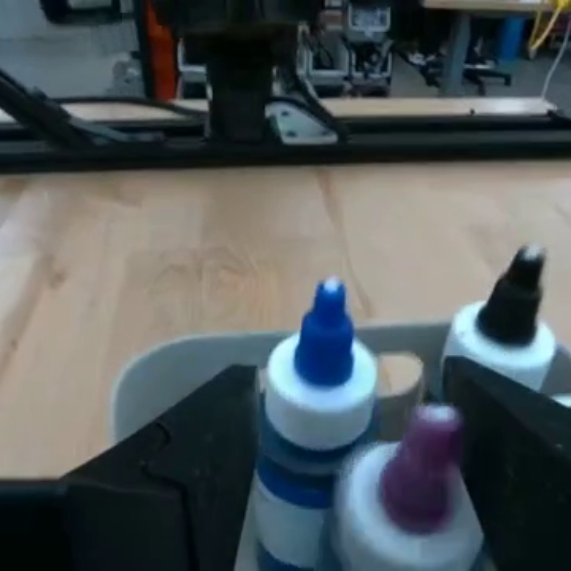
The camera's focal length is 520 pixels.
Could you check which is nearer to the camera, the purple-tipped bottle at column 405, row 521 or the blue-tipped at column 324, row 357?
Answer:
The purple-tipped bottle.
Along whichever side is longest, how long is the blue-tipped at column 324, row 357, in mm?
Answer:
24 millimeters, roughly.
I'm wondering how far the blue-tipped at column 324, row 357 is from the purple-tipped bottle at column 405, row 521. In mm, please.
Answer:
They're about 37 millimeters apart.
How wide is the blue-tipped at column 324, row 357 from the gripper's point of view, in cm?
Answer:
Looks like 1.2 centimeters.
